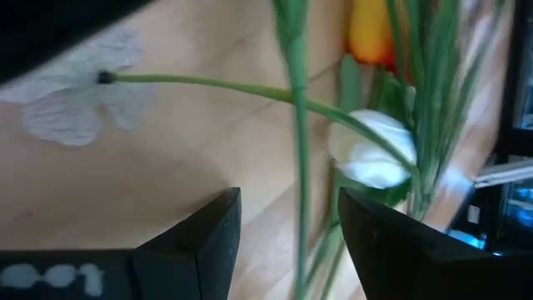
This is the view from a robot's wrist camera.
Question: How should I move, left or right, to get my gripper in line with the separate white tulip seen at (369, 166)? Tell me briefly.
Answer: Right for the separate white tulip seen at (369, 166).

